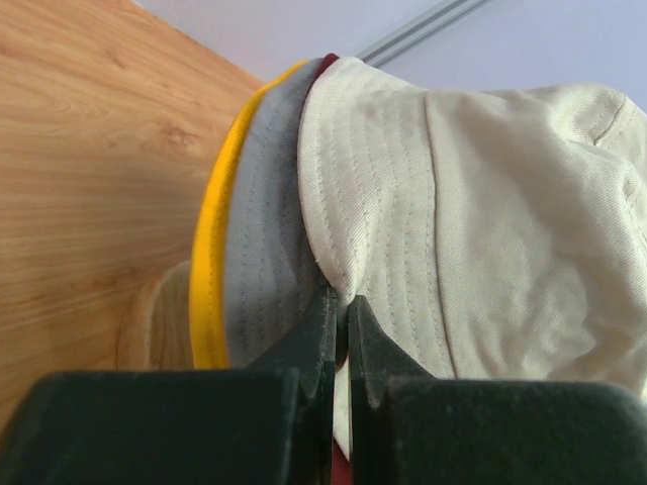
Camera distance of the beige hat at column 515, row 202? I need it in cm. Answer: 16 cm
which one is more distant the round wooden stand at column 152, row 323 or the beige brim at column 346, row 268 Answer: the round wooden stand
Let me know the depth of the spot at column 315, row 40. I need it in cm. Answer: 65 cm
